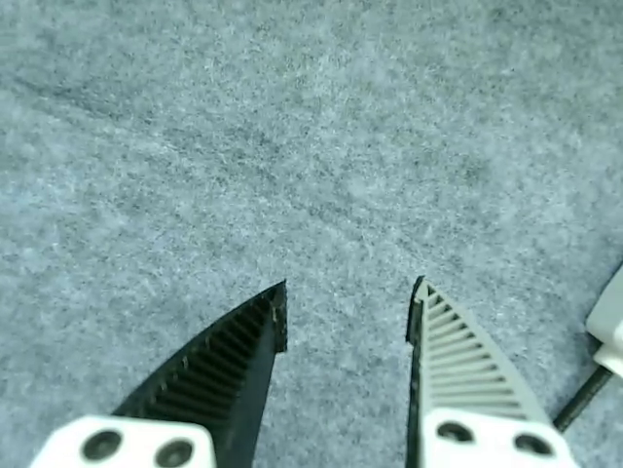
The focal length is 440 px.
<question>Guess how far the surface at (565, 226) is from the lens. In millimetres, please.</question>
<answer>About 162 mm</answer>
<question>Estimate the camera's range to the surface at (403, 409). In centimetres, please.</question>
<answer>About 15.7 cm</answer>
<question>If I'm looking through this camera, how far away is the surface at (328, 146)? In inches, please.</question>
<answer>About 6.1 in</answer>
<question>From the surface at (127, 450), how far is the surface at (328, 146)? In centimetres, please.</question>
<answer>About 11.2 cm</answer>
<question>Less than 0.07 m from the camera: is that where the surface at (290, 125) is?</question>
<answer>No</answer>
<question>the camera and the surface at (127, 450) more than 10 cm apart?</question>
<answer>No</answer>
